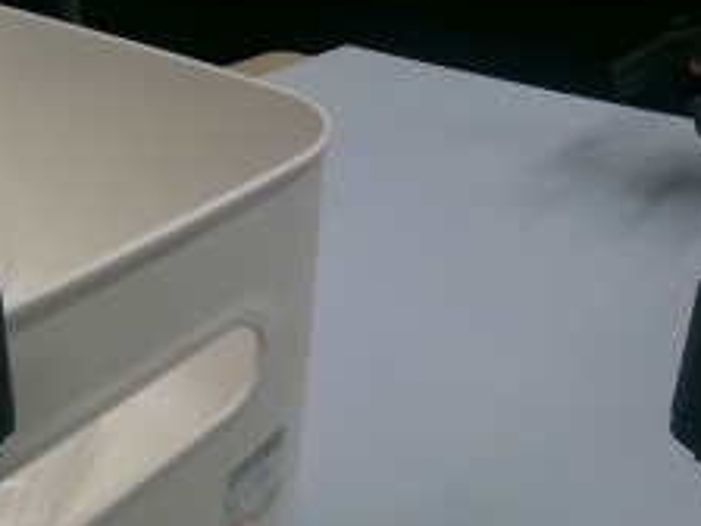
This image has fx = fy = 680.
Of point (586, 261) and the barcode label near (255, 486), the shallower in depth is the barcode label near (255, 486).
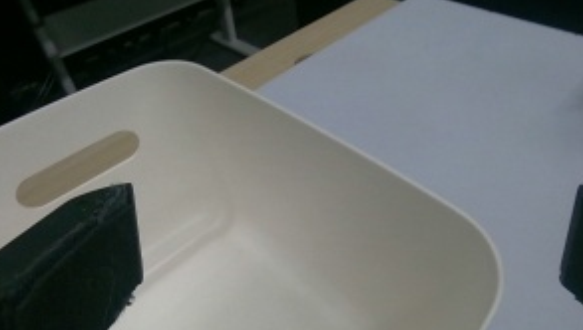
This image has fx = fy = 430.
Of point (203, 271) and point (40, 118), the shallower in depth is point (40, 118).
